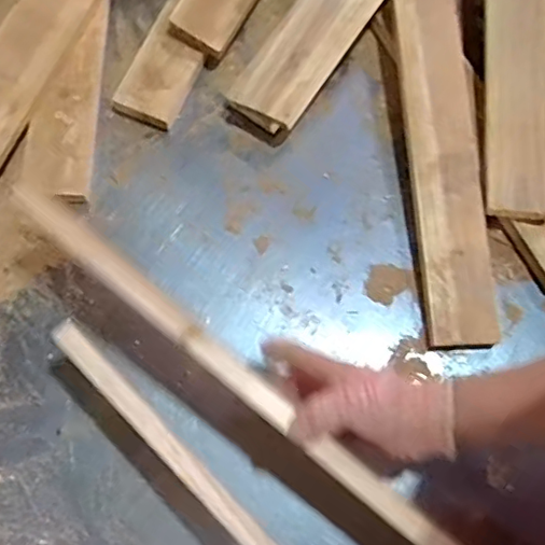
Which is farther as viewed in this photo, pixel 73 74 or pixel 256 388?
pixel 73 74

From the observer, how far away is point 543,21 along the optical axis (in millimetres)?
715

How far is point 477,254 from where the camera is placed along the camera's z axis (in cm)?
65.0

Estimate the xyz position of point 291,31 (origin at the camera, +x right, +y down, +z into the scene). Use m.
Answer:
(0.022, -0.273, 0.714)

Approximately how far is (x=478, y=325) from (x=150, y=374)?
34.0 cm

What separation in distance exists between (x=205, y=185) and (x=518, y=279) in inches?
14.28

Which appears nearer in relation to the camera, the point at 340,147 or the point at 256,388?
the point at 256,388

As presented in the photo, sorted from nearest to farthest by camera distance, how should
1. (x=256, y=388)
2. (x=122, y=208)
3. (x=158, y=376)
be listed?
(x=256, y=388) < (x=158, y=376) < (x=122, y=208)

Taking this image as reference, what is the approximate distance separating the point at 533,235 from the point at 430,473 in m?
0.282

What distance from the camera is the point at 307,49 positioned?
0.691 m

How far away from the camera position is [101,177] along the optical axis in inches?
27.36

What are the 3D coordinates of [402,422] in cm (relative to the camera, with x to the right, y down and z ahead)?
(10.1, 11.7, 46.8)

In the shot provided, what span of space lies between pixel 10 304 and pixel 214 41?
375 mm

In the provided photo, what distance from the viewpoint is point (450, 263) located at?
0.644 metres

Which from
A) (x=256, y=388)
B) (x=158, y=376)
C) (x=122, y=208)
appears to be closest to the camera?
(x=256, y=388)

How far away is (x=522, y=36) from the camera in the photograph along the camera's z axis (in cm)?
70.8

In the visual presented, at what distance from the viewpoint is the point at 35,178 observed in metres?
0.670

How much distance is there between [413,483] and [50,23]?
0.650 meters

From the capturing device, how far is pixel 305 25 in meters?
0.700

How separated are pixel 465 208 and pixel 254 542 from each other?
402mm

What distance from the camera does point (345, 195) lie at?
2.292 feet

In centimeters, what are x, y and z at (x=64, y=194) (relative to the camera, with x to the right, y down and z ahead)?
(-22.6, -8.4, 67.5)

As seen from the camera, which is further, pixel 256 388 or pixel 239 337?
pixel 239 337
